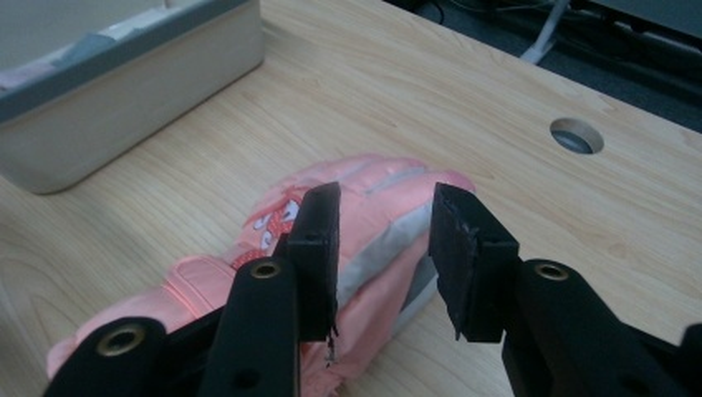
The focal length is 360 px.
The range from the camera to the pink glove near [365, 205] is 17.4 centimeters.
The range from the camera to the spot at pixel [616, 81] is 144.5 centimeters.
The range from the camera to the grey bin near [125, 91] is 26.6 centimeters.
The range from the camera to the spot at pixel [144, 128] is 30.0 centimeters.
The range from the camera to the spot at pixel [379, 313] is 17.0 centimeters.
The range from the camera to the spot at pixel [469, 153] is 32.1 centimeters.
